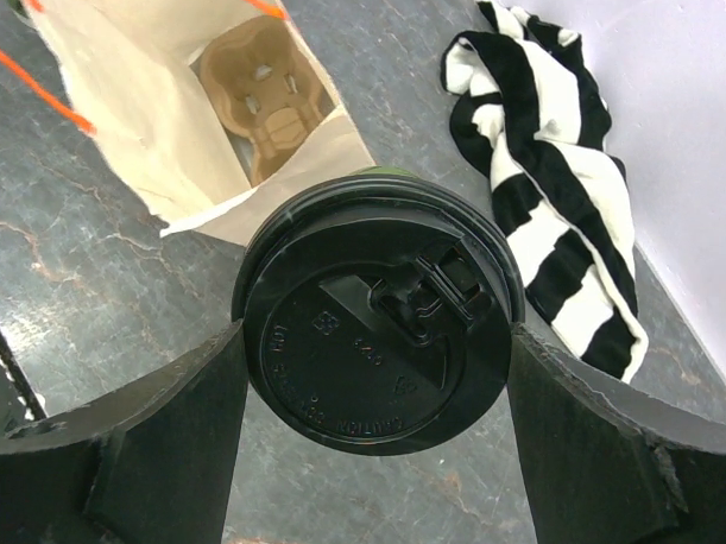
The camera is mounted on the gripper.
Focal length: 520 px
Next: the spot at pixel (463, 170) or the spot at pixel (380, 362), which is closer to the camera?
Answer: the spot at pixel (380, 362)
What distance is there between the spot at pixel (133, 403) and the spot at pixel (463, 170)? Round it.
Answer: 23 inches
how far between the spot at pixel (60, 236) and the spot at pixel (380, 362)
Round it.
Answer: 16 inches
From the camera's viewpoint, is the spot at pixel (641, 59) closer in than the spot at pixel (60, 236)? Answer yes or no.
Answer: no
